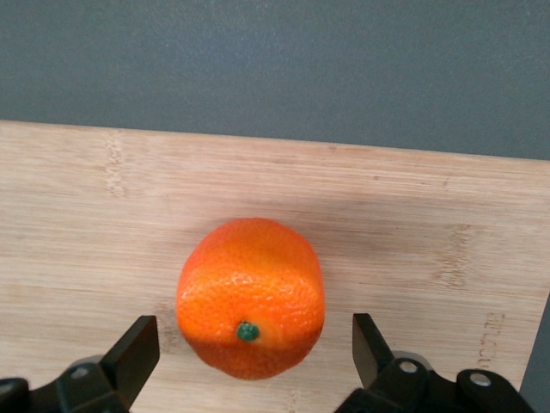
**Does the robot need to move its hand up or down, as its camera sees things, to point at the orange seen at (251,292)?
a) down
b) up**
b

